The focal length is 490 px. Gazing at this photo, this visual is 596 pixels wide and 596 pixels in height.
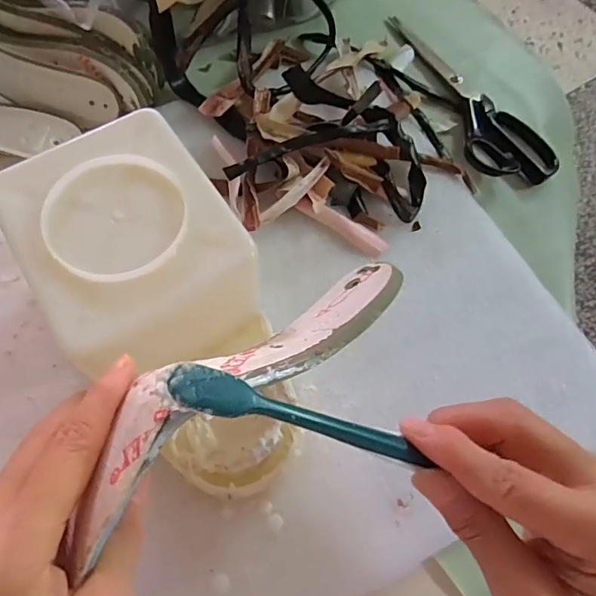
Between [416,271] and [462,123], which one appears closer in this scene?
[416,271]

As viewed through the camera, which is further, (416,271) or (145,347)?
(416,271)

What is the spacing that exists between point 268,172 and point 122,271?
0.181 metres

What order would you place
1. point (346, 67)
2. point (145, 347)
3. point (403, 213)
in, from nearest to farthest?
point (145, 347)
point (403, 213)
point (346, 67)

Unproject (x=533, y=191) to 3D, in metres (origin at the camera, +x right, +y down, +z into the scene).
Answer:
(0.190, -0.088, 0.406)

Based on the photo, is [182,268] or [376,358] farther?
[376,358]

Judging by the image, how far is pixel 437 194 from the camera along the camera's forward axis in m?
0.380

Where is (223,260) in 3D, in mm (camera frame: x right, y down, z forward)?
(-35, -18, 225)

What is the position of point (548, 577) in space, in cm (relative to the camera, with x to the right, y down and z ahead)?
(9.0, 10.0, 18.9)

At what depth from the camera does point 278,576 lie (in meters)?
0.279

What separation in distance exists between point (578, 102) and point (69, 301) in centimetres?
161.9

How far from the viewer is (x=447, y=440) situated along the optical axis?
193 mm

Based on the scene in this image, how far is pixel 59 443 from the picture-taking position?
0.556 feet

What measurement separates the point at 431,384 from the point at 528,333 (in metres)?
0.079

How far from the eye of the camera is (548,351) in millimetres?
341

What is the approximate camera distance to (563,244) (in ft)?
1.291

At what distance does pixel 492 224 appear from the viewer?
1.235 ft

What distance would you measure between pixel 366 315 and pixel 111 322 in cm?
11.5

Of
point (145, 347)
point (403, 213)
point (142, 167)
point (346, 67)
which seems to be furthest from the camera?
point (346, 67)

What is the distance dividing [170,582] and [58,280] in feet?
0.566

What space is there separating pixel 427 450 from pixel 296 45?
15.61 inches

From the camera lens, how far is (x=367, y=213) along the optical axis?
0.366 metres

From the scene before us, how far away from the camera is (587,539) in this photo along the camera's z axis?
17.9 centimetres
